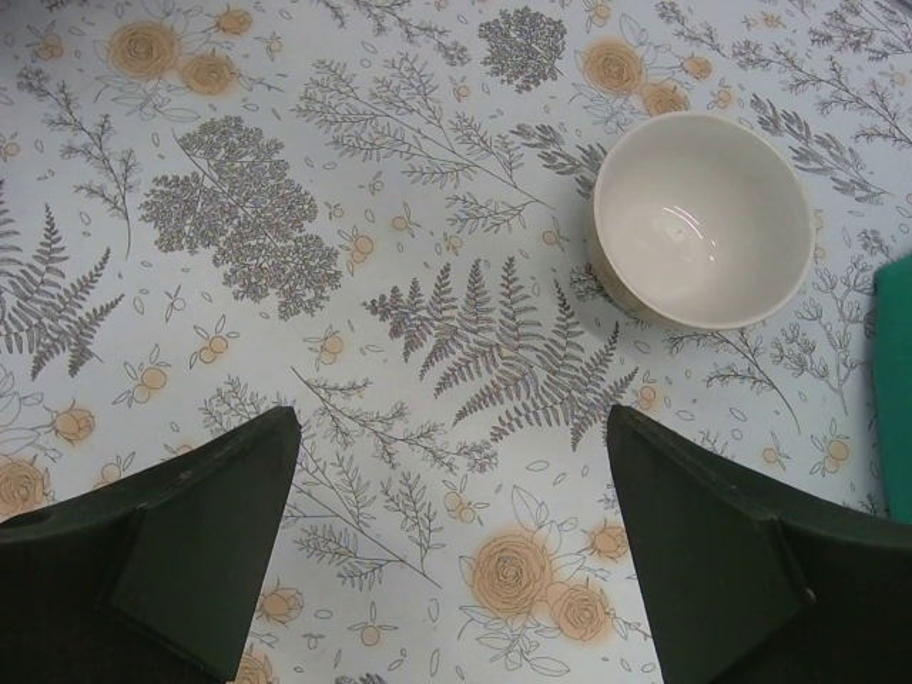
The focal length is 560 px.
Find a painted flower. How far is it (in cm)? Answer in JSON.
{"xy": [144, 50], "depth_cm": 32.7}
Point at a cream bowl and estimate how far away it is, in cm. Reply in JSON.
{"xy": [701, 241], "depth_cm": 33.4}
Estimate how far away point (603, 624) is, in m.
0.287
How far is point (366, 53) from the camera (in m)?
0.341
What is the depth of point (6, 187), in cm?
30.3
